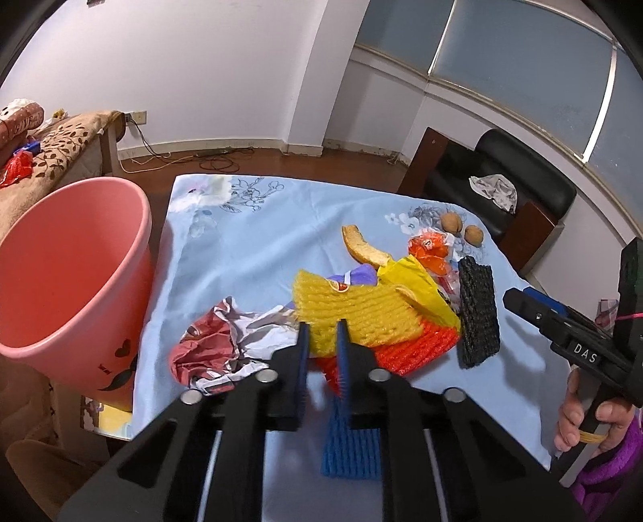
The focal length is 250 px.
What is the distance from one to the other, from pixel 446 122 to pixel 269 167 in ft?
5.248

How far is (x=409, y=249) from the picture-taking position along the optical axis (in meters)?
0.287

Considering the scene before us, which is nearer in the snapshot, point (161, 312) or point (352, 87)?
point (161, 312)

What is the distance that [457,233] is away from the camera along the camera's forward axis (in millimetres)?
372

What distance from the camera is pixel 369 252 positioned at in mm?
254

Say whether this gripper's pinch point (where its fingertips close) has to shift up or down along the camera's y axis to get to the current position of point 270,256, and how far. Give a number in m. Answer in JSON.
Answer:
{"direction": "up", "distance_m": 0.043}

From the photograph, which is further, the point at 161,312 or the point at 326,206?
the point at 326,206

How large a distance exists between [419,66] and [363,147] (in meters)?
1.014

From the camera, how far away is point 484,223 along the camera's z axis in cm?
96.5

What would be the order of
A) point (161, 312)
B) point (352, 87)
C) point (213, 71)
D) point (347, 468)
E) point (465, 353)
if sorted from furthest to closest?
point (352, 87) > point (213, 71) > point (465, 353) > point (161, 312) > point (347, 468)

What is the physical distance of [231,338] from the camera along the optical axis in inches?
4.97

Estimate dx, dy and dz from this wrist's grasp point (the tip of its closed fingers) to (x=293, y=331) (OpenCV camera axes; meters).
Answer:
(-0.016, 0.003, 0.006)

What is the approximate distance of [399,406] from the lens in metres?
0.061

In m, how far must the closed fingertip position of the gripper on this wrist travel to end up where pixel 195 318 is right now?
0.093

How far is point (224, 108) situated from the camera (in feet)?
4.170

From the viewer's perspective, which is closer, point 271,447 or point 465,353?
point 271,447

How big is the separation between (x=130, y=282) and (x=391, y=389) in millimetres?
175

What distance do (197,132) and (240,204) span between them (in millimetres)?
1501

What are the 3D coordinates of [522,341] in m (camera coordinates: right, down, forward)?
(0.266, 0.101, 0.235)

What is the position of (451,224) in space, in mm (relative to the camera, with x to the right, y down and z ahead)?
(203, -64, 346)

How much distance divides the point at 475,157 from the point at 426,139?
1.292ft

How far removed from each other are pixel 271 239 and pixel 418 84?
2376 millimetres

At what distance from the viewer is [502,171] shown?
47.01 inches

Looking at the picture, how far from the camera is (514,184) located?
1134mm

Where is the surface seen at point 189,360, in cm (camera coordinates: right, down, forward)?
(-7.4, 5.3, 11.6)

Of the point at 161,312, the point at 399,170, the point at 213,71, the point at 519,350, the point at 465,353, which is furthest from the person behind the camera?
the point at 399,170

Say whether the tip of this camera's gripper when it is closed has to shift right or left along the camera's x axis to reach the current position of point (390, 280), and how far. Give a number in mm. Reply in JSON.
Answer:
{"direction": "right", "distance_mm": 53}
